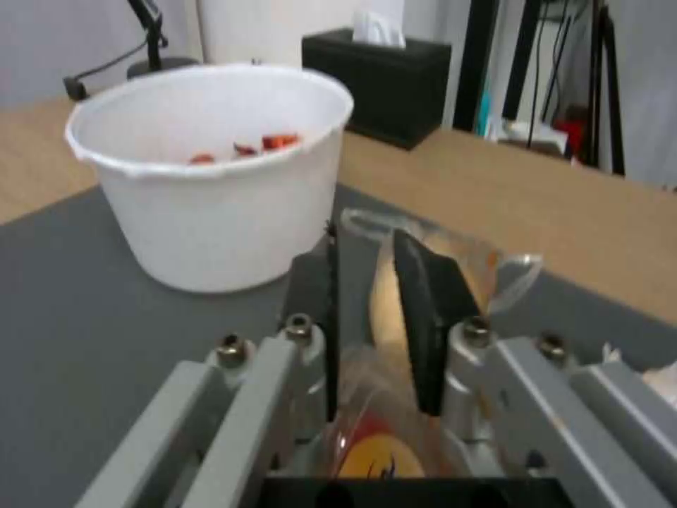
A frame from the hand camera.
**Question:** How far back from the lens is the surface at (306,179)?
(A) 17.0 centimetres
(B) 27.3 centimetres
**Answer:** B

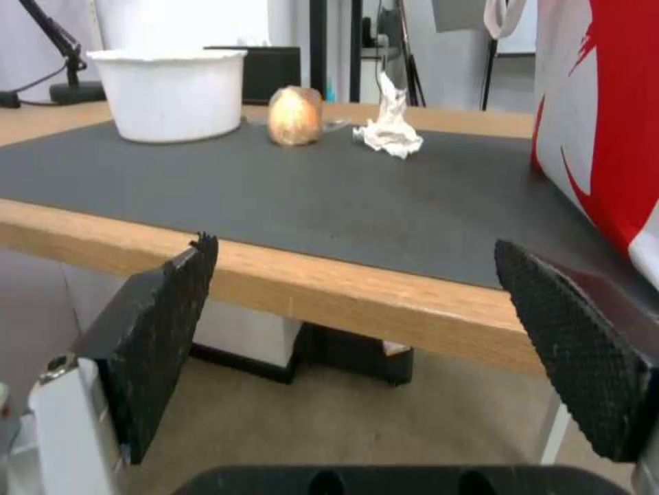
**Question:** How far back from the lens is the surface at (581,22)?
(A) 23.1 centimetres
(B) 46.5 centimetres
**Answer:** A

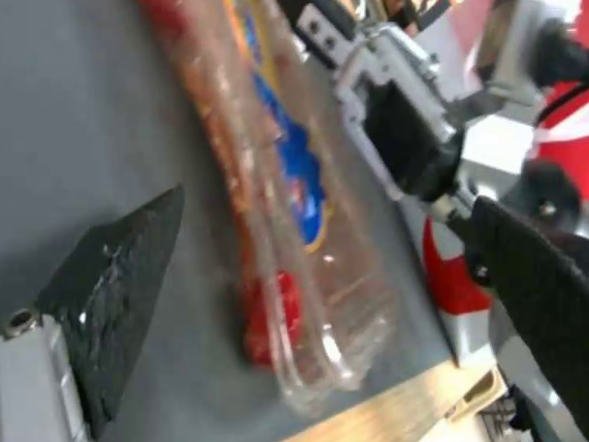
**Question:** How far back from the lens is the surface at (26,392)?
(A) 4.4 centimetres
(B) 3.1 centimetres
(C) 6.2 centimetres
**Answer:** C

